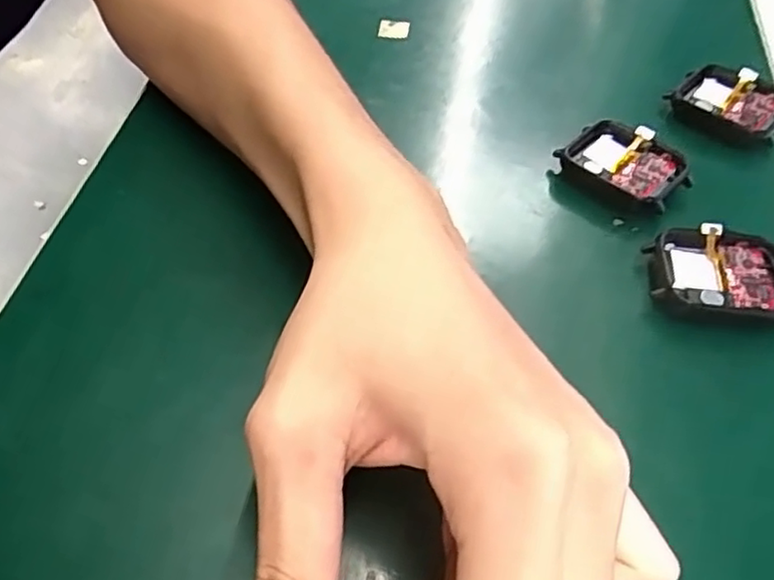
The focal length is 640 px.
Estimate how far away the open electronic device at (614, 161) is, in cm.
26.6
